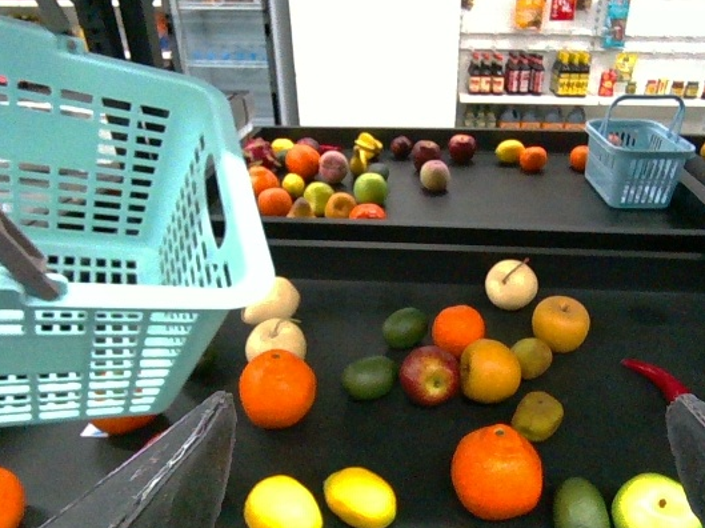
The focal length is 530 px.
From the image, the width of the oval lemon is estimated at 5.6 cm.
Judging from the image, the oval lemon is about 8.4 cm long.
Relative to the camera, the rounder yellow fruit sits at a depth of 51.5 cm.
